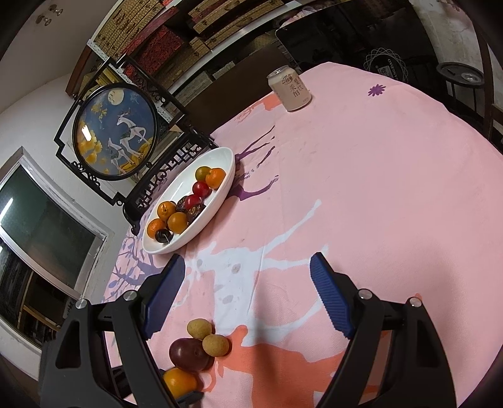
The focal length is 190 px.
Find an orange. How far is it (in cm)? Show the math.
Position in the image: (215, 176)
Edges: (209, 186), (220, 168)
Size in pixels = √((220 - 209)² + (186 - 168)²) = 21 px
True size ≈ 3.7 cm
Distance from the camera = focal length × true size / size in pixels = 190 × 3.7 / 21 = 33.5 cm
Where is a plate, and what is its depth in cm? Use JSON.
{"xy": [220, 158], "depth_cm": 38.5}
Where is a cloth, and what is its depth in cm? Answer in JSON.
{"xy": [371, 177], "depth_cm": 15.9}
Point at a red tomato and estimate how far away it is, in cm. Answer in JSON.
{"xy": [201, 190], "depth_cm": 33.4}
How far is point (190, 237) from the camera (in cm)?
26.7
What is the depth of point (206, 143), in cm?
51.6
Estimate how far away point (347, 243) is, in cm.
14.2
